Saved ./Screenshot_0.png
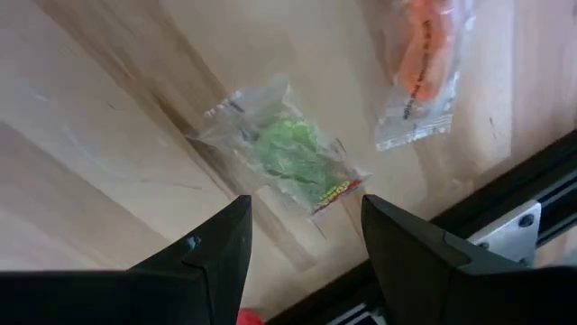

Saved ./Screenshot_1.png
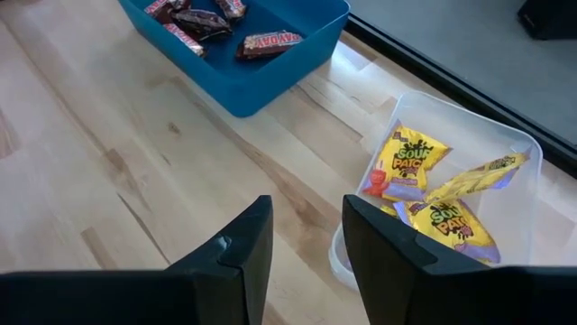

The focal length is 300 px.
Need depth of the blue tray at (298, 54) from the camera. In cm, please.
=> Around 31.5 centimetres.
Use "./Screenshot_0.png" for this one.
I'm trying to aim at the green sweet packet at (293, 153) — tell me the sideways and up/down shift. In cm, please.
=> 0.8 centimetres left and 1.4 centimetres up, roughly.
